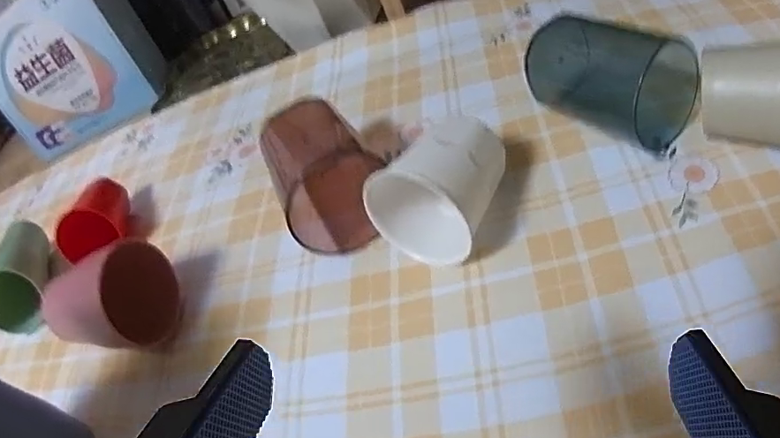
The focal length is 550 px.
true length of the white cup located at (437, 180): 84 mm
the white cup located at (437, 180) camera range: 270 mm
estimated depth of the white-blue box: 572 mm
